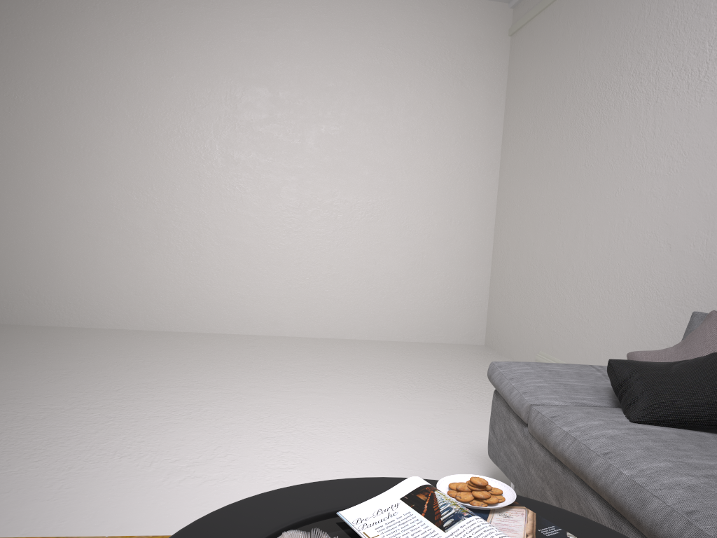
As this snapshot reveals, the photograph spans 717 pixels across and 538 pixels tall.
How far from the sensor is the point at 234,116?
5.42 meters

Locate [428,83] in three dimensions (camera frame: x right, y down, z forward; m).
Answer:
(0.41, -1.71, 5.69)

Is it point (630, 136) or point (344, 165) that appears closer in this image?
point (630, 136)

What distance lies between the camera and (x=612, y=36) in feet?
13.1

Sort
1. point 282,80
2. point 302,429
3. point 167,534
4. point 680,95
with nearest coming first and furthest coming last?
1. point 167,534
2. point 302,429
3. point 680,95
4. point 282,80

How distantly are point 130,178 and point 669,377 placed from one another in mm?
4642

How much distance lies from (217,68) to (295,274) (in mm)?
1909

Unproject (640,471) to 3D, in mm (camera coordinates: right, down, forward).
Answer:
(655, 513, 1580)

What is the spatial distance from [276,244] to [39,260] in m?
1.98

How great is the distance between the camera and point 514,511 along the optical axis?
1.26 metres

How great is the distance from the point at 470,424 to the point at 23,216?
4.13 meters

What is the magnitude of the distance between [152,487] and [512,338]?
3.60m

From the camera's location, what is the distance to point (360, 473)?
2566 mm

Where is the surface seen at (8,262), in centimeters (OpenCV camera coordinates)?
(-314, -6, 519)

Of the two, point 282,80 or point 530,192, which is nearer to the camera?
point 530,192

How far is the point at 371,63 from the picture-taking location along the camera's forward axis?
18.4ft

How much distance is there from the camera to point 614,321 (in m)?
3.76

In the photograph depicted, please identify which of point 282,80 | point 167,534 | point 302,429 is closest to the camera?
point 167,534

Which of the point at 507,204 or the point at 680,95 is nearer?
the point at 680,95

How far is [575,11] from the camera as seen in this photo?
14.9ft

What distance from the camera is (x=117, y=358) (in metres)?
4.29

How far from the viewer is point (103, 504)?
7.00ft

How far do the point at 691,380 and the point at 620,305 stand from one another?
1750mm
